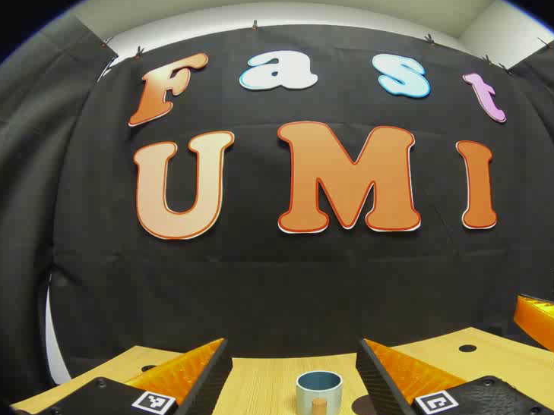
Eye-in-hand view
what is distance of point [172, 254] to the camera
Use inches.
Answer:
Approx. 21 inches.
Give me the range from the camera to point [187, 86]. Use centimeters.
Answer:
Approx. 58 centimeters.
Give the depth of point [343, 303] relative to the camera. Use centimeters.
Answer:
Approx. 49 centimeters.
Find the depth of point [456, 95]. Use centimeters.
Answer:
Approx. 52 centimeters.
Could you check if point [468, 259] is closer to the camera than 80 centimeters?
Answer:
Yes.
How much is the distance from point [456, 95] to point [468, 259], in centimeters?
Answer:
Approx. 55 centimeters.
